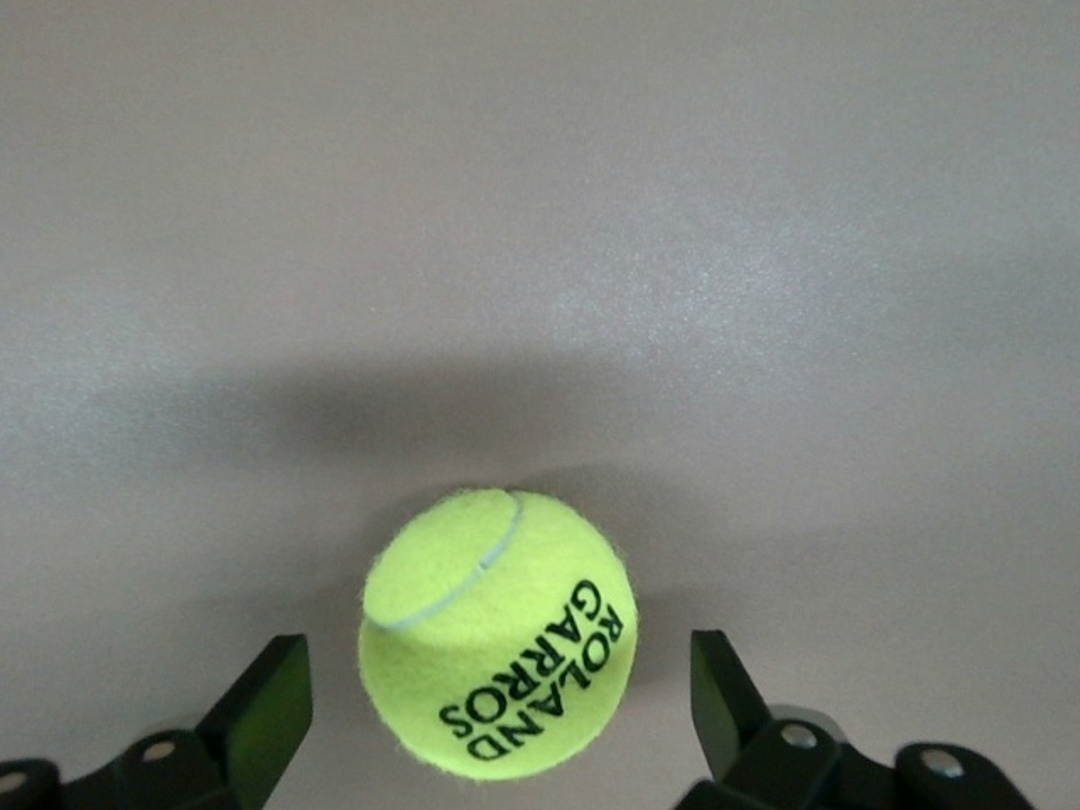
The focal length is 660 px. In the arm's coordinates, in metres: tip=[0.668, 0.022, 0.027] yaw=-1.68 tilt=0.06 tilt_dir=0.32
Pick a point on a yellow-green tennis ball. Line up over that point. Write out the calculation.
Yellow-green tennis ball: pixel (498, 633)
Spot straight below the gripper: (500, 645)
Gap right in the image ≈ 0.002 m
Gap up in the image ≈ 0.015 m
Image right, in the arm's axes = (cos(yaw), sin(yaw)) = (cos(-1.68), sin(-1.68)) = (-0.109, -0.994)
Image up, in the arm's axes = (-sin(yaw), cos(yaw)) = (0.994, -0.109)
Move = gap right × image right + gap up × image up = 0.002 × (-0.109, -0.994) + 0.015 × (0.994, -0.109) = (0.015, -0.004) m
New position = tip + move = (0.668, 0.022) + (0.015, -0.004) = (0.683, 0.018) m
Length of the move = √(0.015² + (-0.004)²) = 0.016 m
Lined up before the move (within 0.02 m)? 0.016 < 0.02, so yes
